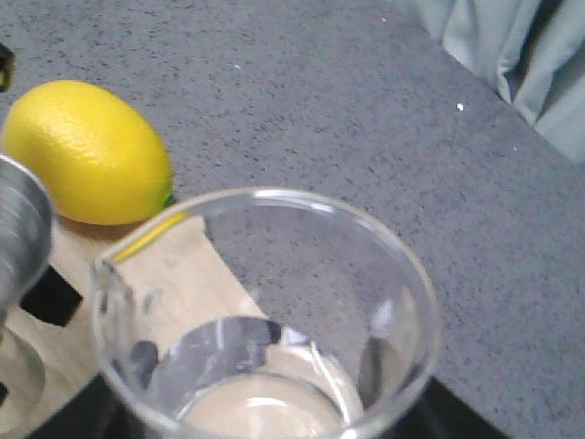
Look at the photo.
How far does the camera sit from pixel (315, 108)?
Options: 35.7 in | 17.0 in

17.0 in

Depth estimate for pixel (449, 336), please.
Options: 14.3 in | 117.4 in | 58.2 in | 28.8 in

14.3 in

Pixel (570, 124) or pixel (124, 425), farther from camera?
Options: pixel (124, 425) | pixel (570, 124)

pixel (570, 124)

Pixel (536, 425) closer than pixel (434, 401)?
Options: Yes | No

No

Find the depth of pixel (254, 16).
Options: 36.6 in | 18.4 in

18.4 in

